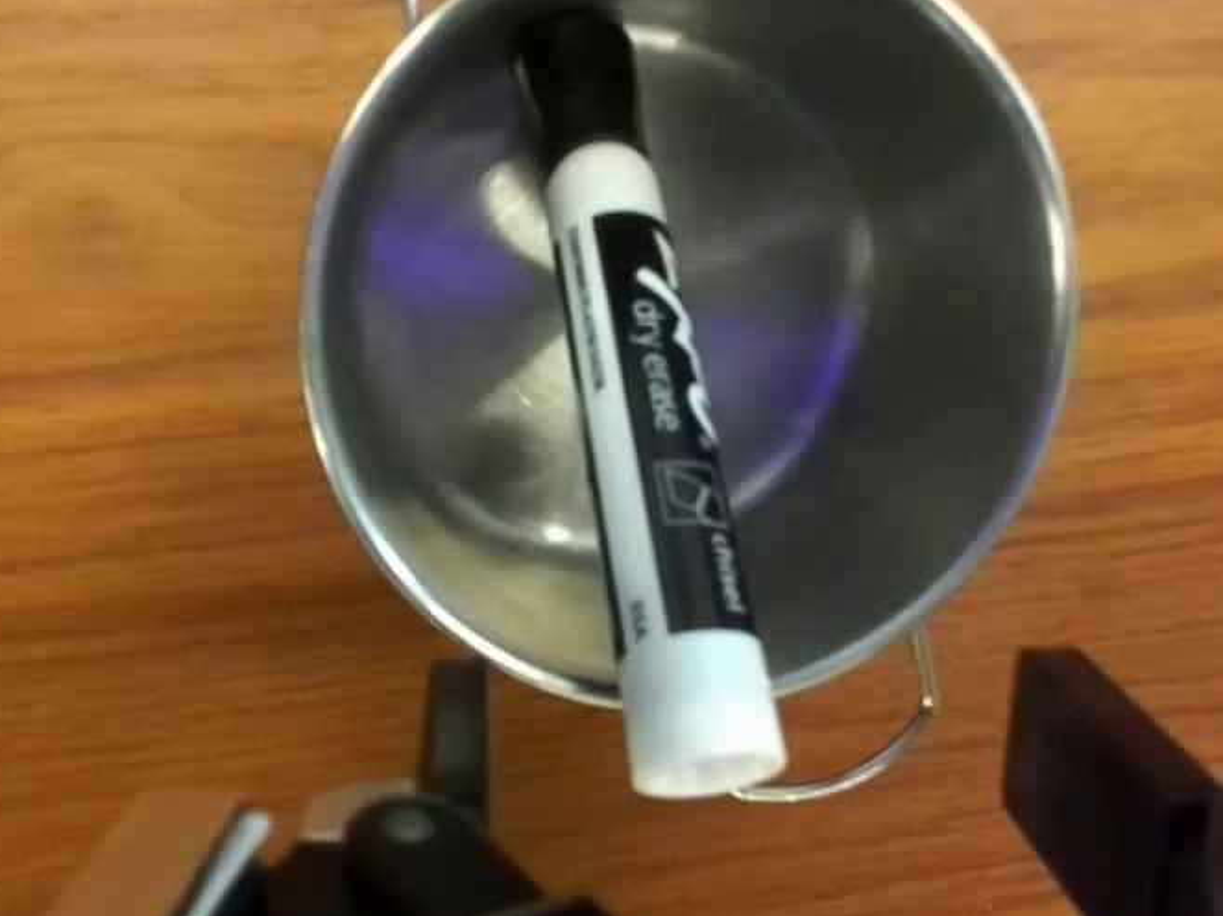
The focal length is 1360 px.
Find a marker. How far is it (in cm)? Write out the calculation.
Pixel: (654, 407)
Edge pixels: (582, 416), (705, 393)
Size in pixels = √((705 − 582)² + (416 − 393)²) = 125 px
Real size ≈ 1.3 cm
Depth = focal length × real size ÷ size in pixels = 1360 × 1.3 ÷ 125 = 14.1 cm
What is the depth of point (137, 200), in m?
0.217
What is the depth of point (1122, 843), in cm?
13.8
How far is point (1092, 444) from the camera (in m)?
0.247
